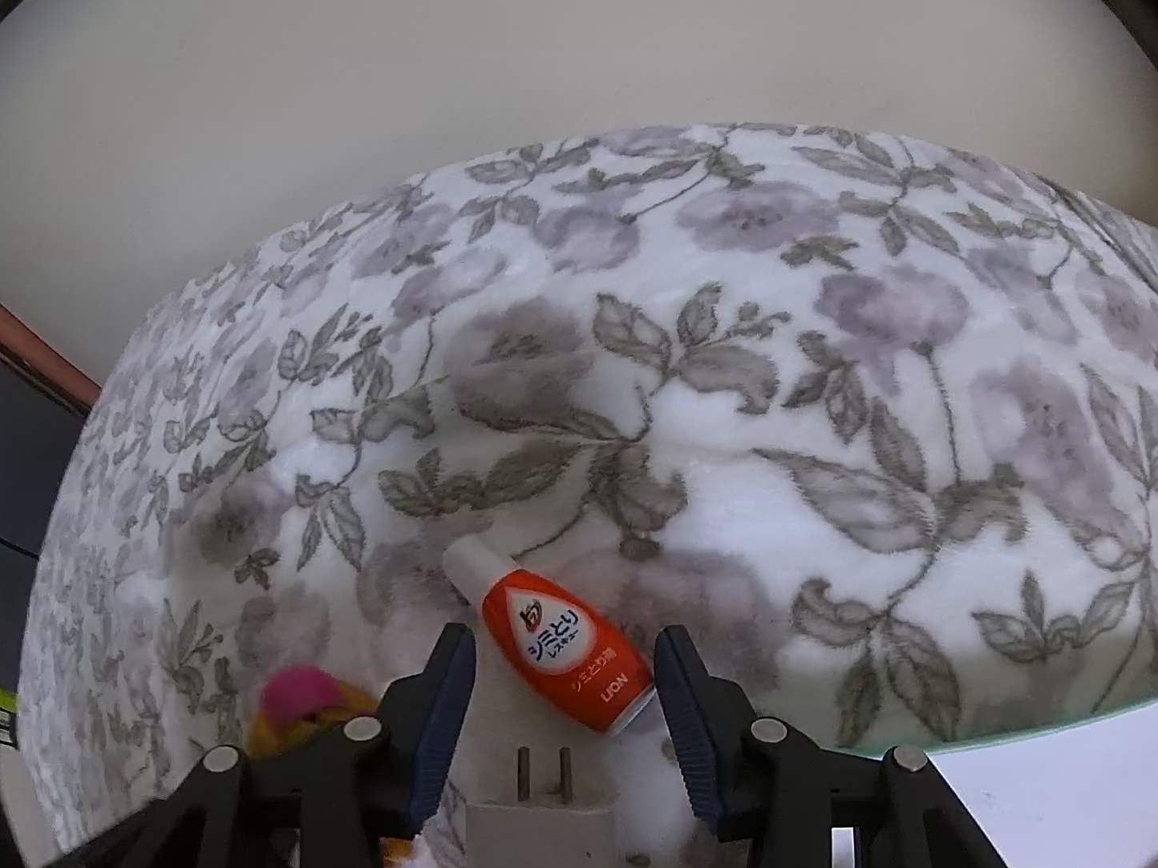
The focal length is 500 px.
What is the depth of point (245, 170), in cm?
32.1
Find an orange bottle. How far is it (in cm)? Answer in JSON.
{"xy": [560, 639], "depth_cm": 12.9}
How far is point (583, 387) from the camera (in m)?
0.175
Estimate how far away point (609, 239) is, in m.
0.206
